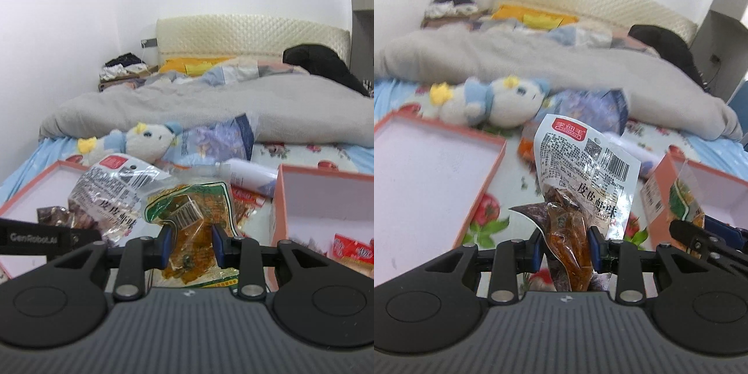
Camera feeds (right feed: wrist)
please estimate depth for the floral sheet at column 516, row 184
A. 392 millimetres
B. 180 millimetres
A

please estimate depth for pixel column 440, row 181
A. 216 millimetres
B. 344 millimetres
B

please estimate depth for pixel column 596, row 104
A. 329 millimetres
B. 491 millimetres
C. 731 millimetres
B

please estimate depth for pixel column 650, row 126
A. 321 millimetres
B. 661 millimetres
B

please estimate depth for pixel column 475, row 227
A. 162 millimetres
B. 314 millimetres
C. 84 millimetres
B

